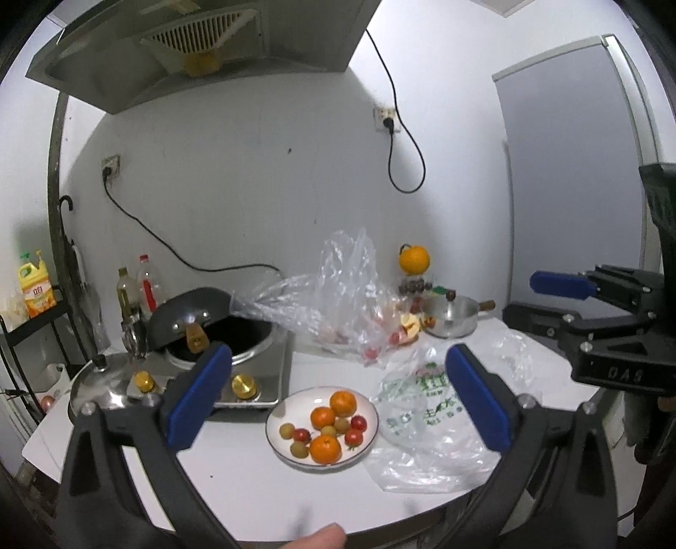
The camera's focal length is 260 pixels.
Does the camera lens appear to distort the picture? Yes, it has a wide fisheye look, with curved lines and dark corners.
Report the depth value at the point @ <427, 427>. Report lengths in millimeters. 344 mm
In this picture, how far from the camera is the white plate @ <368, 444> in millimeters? 301 mm
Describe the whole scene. A white table in a kitchen holds a plate of orange, red and greenish fruit, clear plastic bags, a stove and some metal pans. A range hood hangs above, and bottles stand near the wall on the left. Black gripper parts with blue pads reach into view, and a fingertip shows at the bottom edge.
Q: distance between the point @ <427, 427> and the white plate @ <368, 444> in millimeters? 111 mm
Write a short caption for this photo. A plate of small fruit sits on a white kitchen table between black gripper jaws with blue pads.
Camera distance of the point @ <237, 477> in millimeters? 266 mm
